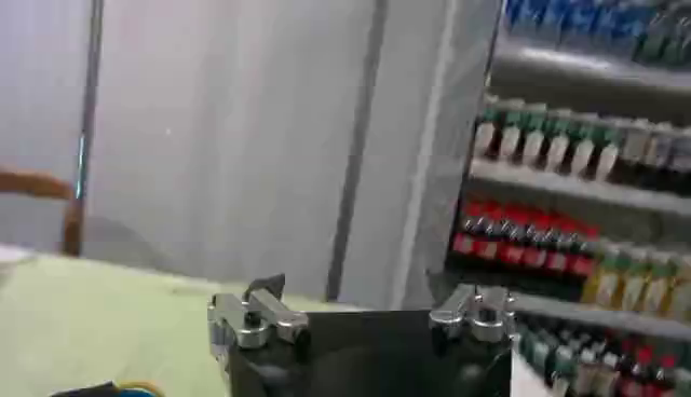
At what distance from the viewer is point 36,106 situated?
1.694 m

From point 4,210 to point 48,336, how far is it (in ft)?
6.586

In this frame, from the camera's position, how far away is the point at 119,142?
5.605 ft

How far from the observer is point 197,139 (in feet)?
5.535

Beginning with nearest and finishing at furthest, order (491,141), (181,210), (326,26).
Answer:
1. (491,141)
2. (326,26)
3. (181,210)

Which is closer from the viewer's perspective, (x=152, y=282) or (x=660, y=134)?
(x=152, y=282)

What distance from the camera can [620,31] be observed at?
96.4 centimetres

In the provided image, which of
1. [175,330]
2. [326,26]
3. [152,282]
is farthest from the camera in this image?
[326,26]

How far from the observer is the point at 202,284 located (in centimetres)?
54.7

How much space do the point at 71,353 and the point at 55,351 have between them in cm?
1.6

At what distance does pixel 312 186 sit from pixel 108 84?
1.070 meters

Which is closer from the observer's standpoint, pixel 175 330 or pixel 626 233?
pixel 175 330

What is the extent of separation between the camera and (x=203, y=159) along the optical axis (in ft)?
5.583

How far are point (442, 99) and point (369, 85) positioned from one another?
1.068ft

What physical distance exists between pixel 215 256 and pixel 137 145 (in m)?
0.650

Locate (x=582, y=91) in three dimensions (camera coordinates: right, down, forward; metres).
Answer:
(0.675, -0.331, 1.026)

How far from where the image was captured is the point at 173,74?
1.639m

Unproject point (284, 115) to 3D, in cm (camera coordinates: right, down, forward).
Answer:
(-30.0, -41.1, 164.7)

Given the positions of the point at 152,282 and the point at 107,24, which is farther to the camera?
the point at 107,24

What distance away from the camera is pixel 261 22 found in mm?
1577

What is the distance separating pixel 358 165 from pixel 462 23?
0.737 m

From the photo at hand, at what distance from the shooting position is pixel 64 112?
169.4cm

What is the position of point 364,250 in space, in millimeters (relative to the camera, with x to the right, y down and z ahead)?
(70, 218, 1723)
